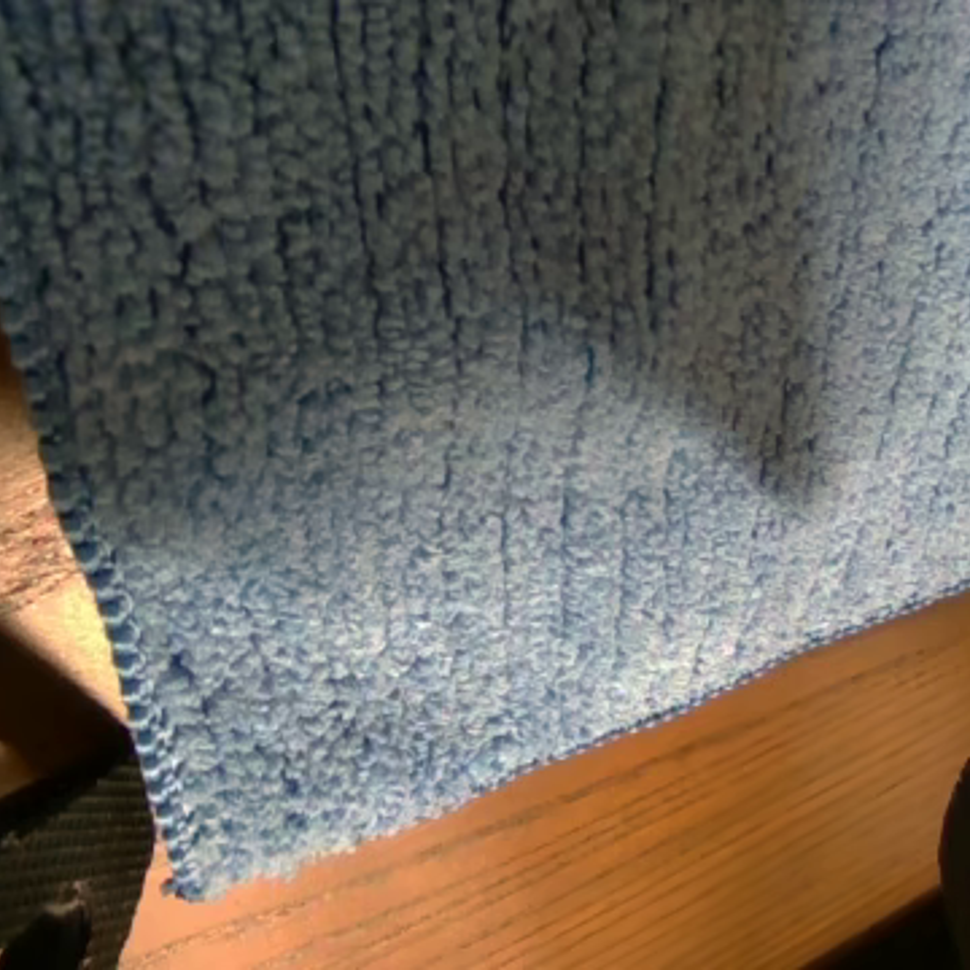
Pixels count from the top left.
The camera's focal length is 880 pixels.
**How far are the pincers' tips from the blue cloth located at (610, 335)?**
Looks like 5.0 centimetres.

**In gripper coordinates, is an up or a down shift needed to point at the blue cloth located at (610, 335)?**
It's up.

